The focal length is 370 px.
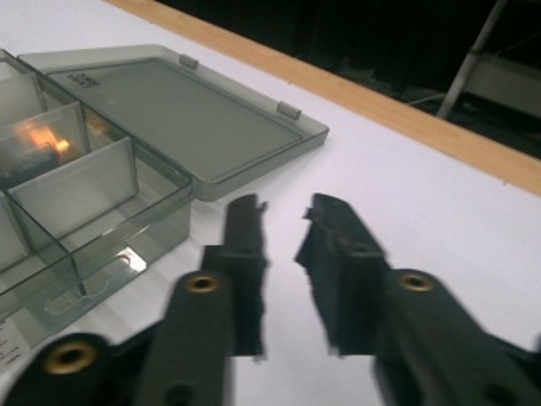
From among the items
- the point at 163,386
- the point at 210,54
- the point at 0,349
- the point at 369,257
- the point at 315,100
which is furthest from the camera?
the point at 210,54

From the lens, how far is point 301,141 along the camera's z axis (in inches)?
10.44

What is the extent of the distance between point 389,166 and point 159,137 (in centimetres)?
17.0

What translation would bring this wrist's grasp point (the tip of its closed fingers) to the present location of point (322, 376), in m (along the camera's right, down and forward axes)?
(0.019, 0.068, 0.046)

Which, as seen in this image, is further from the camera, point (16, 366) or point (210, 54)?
point (210, 54)

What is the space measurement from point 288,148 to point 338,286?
0.187 m

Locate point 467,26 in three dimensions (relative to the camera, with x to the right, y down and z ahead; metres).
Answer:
(0.897, -0.808, 1.710)

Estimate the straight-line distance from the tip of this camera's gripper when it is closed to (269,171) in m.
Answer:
0.142

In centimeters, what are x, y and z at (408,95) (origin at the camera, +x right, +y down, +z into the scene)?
(70.5, -55.2, 191.6)

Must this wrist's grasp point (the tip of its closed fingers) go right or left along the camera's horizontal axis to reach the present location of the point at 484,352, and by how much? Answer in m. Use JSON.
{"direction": "right", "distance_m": 0.028}

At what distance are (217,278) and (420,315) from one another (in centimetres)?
3.6

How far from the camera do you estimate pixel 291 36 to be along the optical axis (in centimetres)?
144.4

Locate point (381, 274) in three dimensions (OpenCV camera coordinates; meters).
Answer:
(0.022, 0.015, 0.076)

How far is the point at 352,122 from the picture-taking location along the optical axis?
0.316 meters

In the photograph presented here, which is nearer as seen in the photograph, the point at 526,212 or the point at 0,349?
the point at 0,349

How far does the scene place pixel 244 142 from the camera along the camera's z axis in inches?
10.66

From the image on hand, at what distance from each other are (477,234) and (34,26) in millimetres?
458

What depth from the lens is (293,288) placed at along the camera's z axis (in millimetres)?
189

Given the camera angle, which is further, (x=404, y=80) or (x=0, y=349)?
(x=404, y=80)

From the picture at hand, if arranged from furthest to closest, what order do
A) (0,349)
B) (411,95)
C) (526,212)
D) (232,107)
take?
(411,95) → (232,107) → (526,212) → (0,349)

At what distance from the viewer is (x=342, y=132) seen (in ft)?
0.993

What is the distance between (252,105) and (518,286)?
22.3 centimetres

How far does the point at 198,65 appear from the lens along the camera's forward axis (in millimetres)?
347

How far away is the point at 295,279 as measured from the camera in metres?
0.193

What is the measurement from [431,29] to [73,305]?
2029 millimetres

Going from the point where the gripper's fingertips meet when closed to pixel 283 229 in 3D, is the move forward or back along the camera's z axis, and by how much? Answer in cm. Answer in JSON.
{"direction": "forward", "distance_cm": 10.5}

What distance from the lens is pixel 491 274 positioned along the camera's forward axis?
21.5cm
